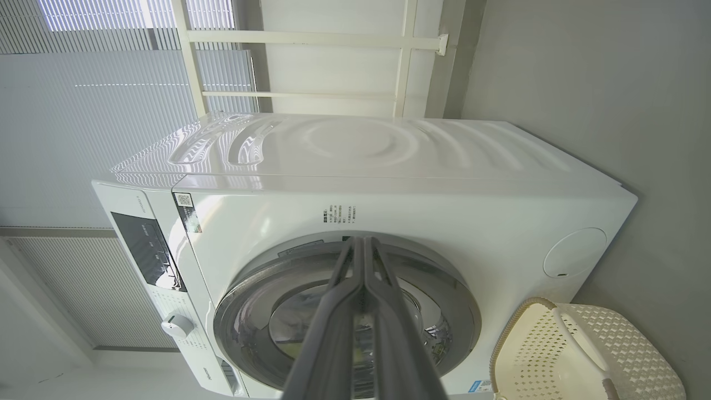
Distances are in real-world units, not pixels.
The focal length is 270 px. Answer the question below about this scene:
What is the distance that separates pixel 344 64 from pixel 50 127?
4.135 feet

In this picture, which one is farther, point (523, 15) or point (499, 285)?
point (523, 15)

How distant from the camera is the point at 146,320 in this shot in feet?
5.545

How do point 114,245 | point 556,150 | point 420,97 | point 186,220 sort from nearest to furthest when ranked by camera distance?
point 186,220 < point 556,150 < point 420,97 < point 114,245

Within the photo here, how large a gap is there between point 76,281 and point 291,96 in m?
1.692

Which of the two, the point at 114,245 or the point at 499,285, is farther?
the point at 114,245

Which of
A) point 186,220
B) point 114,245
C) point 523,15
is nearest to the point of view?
point 186,220

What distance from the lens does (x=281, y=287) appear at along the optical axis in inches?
16.40

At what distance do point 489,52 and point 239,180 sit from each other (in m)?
0.804

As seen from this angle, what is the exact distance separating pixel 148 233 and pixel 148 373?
2030 millimetres

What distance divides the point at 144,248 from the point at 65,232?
4.852 ft

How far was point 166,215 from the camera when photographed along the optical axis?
0.378 meters

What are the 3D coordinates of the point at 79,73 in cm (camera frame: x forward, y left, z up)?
(98.6, 104.8, 47.5)

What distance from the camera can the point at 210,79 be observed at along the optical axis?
3.340 ft

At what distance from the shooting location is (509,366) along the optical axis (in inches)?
21.70

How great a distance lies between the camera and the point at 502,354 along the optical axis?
1.787 feet

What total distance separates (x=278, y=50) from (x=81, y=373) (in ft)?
7.822

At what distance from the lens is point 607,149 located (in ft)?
1.448

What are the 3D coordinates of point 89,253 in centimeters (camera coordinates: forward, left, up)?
(141.2, 142.5, -30.3)

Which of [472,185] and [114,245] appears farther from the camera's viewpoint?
[114,245]

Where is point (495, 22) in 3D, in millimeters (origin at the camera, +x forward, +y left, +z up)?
(764, -403, 501)

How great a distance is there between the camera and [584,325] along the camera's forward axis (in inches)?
14.88

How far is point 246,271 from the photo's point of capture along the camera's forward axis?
39.7cm
